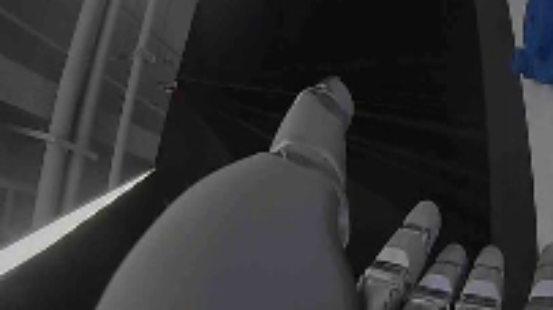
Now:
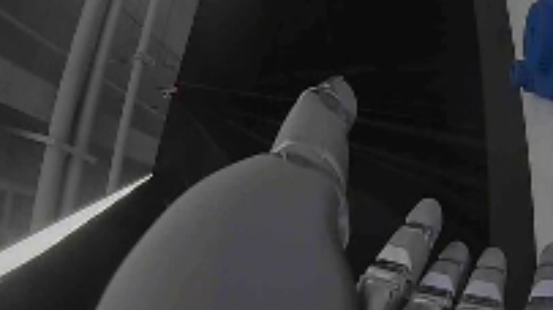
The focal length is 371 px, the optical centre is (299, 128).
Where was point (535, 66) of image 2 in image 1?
[534, 53]
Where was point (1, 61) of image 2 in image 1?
[1, 59]
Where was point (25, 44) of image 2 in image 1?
[26, 42]
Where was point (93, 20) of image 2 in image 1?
[93, 17]
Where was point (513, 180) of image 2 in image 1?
[513, 167]
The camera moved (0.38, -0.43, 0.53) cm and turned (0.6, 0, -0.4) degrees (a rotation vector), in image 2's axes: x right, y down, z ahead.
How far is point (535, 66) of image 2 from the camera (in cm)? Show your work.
In image 1: (534, 53)
Lens distortion: too large to triangulate
Estimated depth ≈ 18.0 cm
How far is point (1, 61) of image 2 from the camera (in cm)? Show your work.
In image 1: (1, 59)
Lens distortion: too large to triangulate
Estimated depth ≈ 170.5 cm
